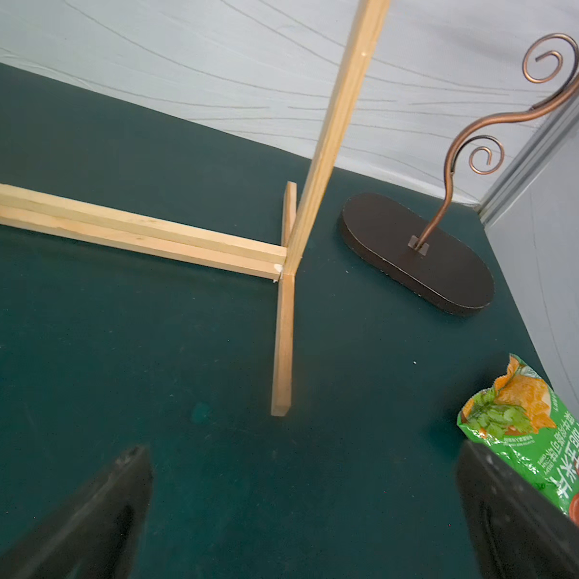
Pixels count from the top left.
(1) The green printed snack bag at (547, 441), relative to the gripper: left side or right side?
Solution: right
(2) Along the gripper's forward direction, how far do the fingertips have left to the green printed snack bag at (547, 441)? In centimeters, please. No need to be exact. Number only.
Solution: 14
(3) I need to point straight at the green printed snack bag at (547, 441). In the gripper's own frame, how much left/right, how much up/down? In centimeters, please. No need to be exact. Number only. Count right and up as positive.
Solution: (22, -16)
